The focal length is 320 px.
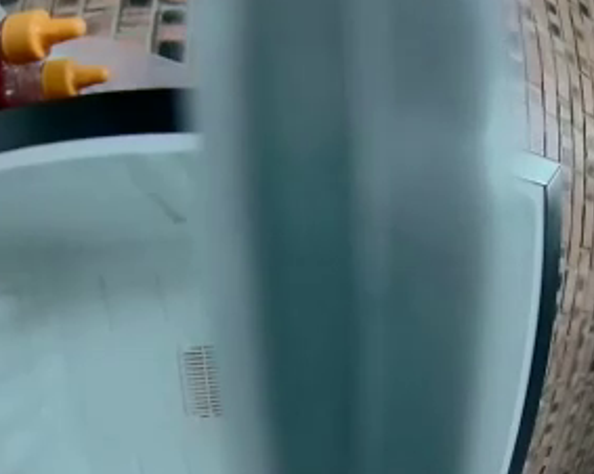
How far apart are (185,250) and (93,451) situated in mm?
267

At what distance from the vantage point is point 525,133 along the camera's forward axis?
612 mm

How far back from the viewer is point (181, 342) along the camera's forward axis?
0.318 metres

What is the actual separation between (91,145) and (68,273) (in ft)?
0.779

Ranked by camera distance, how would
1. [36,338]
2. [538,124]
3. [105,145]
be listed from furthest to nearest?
1. [538,124]
2. [36,338]
3. [105,145]

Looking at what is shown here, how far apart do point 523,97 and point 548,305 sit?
656 mm

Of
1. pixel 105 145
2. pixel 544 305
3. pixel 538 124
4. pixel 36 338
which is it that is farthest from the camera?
pixel 538 124

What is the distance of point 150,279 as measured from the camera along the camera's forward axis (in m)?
0.316

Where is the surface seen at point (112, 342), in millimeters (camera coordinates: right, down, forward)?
(-201, 103, 302)

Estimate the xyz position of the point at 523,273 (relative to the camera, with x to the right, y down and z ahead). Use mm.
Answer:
(146, 16, 177)

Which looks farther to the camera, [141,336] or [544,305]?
[141,336]

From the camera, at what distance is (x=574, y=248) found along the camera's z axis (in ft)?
2.150

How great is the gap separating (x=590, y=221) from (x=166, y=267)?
38.65 inches

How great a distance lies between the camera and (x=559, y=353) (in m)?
0.650

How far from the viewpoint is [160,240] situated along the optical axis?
32.0 centimetres

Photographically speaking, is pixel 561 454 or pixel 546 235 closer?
pixel 546 235

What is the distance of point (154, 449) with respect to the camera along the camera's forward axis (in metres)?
0.299

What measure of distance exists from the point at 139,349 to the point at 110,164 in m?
0.240

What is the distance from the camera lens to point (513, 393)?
170 mm

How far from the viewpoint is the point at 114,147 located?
5.11 inches

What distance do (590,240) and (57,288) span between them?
110.5cm

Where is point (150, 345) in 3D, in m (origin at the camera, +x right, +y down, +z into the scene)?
(-0.160, 0.109, 0.311)

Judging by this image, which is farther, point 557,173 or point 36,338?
point 36,338
